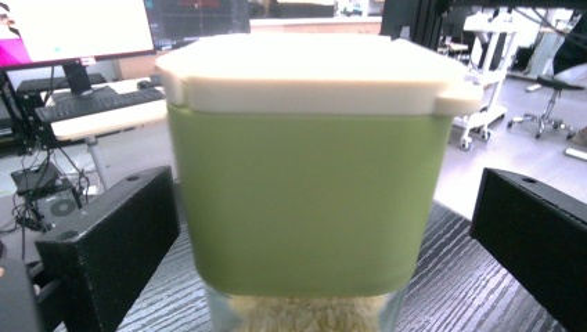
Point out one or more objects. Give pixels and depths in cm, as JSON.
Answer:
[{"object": "green container", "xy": [305, 201], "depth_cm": 6.0}, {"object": "cream-white lid", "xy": [312, 72], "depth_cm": 5.0}]

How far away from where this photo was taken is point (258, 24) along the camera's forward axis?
2292 mm

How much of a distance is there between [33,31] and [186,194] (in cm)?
140.1

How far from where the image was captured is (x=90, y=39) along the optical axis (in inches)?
45.13

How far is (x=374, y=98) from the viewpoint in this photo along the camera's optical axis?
51mm

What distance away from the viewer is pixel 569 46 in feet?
7.77

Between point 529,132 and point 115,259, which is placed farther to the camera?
point 529,132

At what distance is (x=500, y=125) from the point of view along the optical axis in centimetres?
275.7

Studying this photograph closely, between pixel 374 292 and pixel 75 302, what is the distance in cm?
6.5

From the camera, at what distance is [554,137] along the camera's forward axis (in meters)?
2.55

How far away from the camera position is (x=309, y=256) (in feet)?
0.22

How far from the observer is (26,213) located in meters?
1.20

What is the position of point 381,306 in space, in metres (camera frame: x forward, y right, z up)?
(0.076, 0.022, -0.036)

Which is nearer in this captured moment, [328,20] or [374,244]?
[374,244]

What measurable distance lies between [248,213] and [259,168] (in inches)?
0.42

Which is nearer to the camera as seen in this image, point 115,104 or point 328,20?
point 115,104

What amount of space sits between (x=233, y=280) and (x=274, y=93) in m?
0.04

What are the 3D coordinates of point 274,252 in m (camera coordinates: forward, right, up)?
(0.066, -0.004, -0.019)
